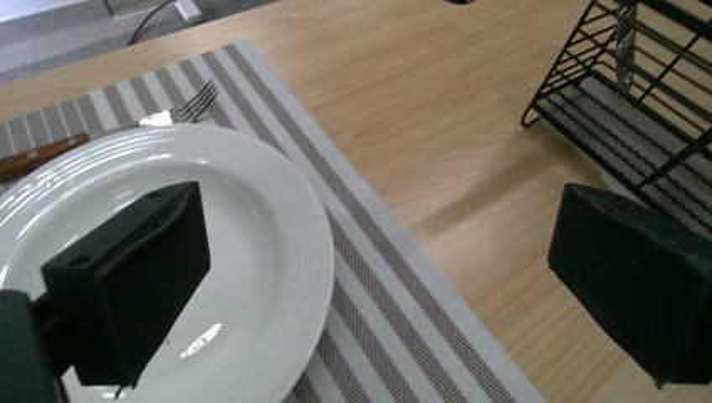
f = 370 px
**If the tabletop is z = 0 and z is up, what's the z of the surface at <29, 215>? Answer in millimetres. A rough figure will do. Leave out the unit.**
34

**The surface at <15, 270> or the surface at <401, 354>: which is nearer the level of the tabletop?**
surface at <401, 354>

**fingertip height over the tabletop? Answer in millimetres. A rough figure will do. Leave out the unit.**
135

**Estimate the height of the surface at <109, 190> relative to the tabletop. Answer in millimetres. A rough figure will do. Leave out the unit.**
26

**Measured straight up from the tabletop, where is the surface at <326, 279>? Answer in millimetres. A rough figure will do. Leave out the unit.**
37

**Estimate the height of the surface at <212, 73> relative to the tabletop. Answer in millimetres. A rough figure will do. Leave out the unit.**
0

